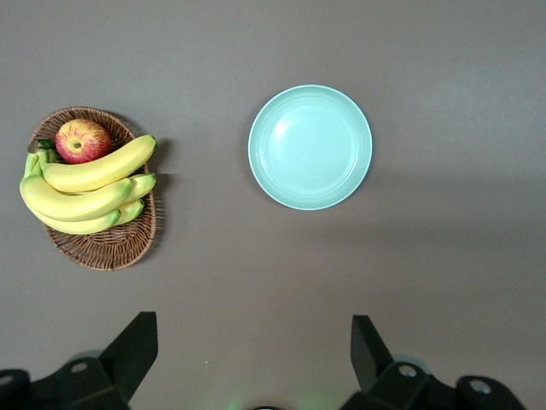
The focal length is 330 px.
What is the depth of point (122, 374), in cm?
11.6
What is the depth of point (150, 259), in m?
0.611
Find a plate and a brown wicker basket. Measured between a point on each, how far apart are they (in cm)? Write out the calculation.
Plate: at (310, 141), depth: about 54.7 cm
Brown wicker basket: at (114, 248), depth: about 59.7 cm
Offset in the image plane: about 39.4 cm
Depth offset = 59.7 - 54.7 = 5.0 cm
Straight-line distance = sqrt(offset in the image plane^2 + depth offset^2) = sqrt(39.4^2 + 5.0^2) = 39.7 cm
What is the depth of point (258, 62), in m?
0.527
